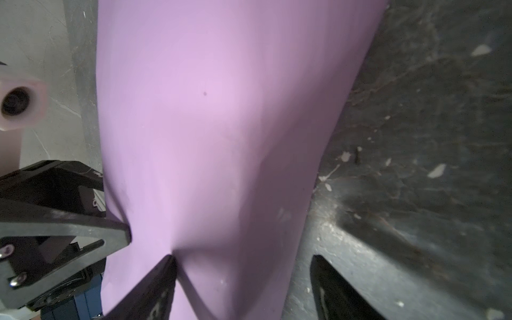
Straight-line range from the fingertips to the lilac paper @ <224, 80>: 0.08 meters.
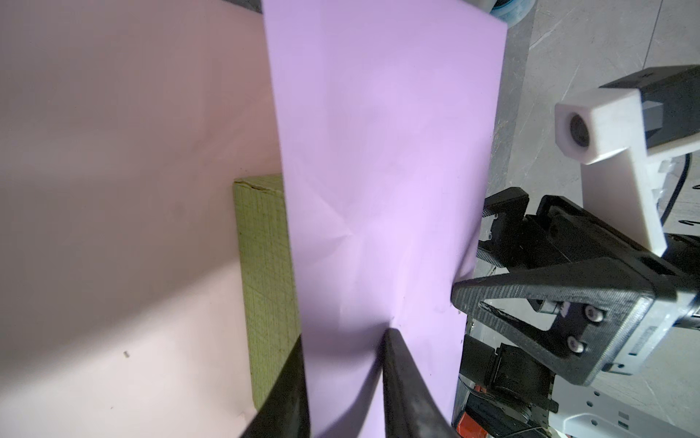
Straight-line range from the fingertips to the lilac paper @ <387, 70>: 0.09 meters.
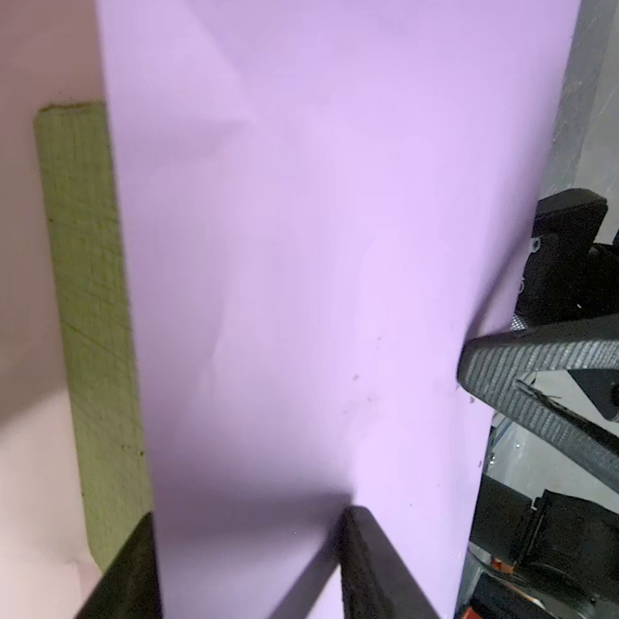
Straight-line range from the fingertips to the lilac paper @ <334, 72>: 0.09 meters.
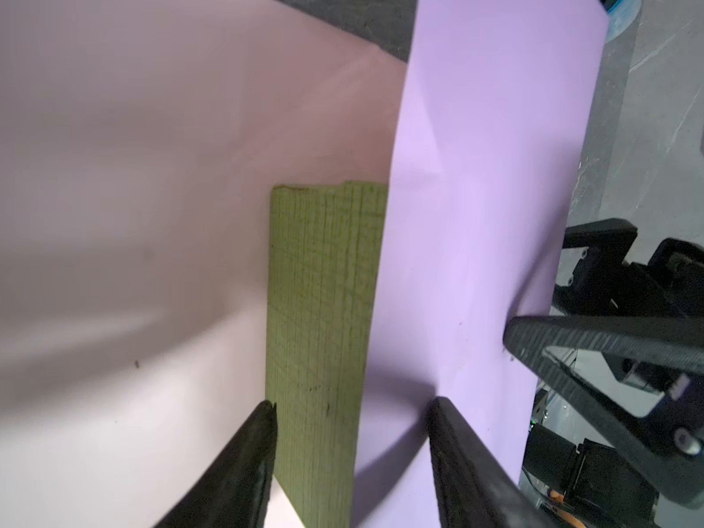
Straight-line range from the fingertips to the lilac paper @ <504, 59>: 0.10 meters.
